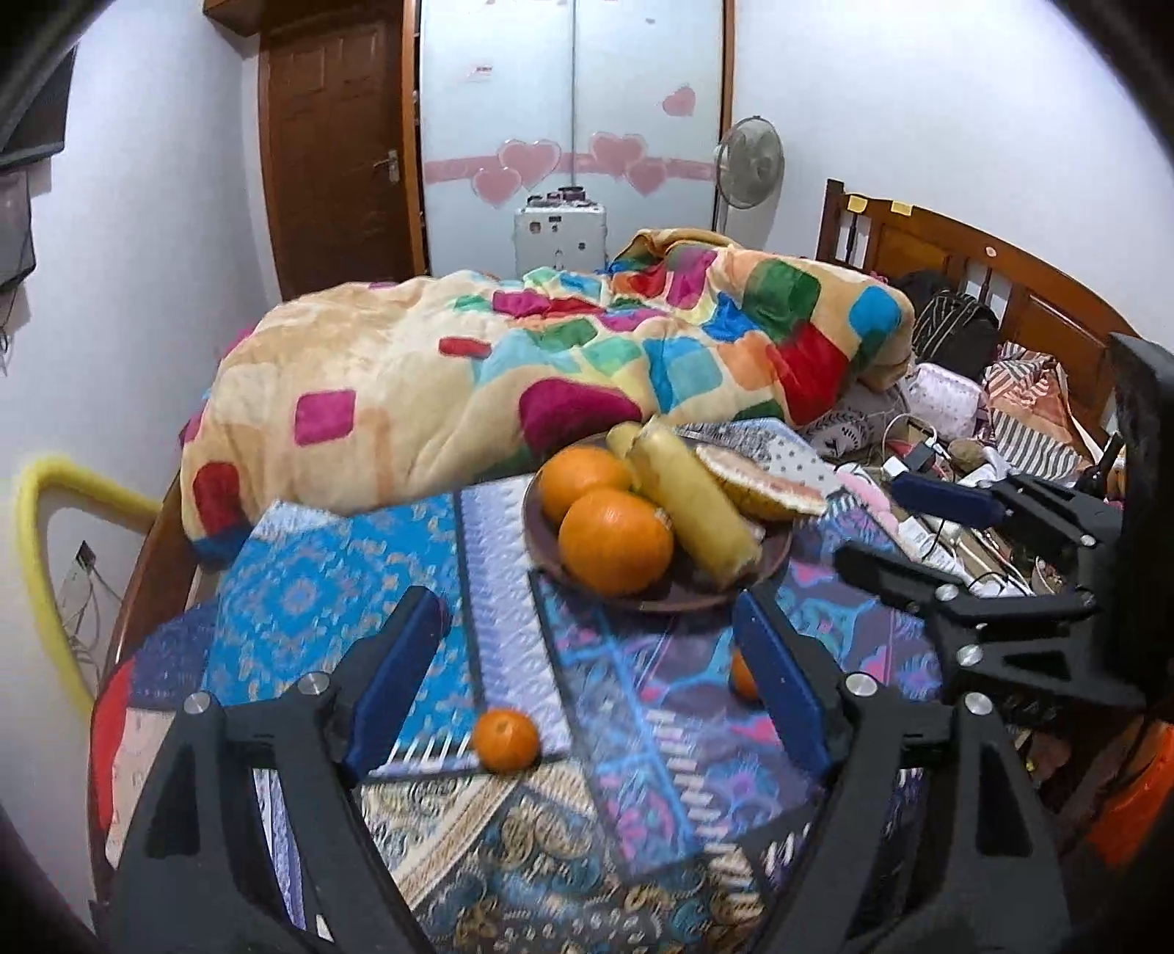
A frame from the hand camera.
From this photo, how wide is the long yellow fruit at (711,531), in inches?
about 1.4 in
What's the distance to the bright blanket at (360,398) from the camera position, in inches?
about 21.0 in
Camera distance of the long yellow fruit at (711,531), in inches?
about 9.9 in
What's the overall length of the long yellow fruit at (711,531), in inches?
about 4.1 in
